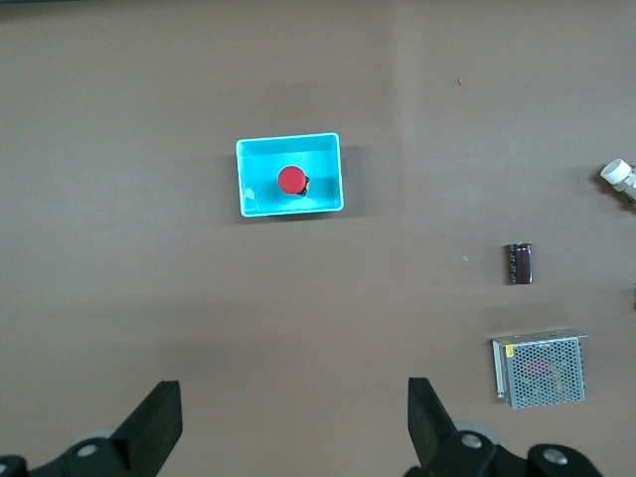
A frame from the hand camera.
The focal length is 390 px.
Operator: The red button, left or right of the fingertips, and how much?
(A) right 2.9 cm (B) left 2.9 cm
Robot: B
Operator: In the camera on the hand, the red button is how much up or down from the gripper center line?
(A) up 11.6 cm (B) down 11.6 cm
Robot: A
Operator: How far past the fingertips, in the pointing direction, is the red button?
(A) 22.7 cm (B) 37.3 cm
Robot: B
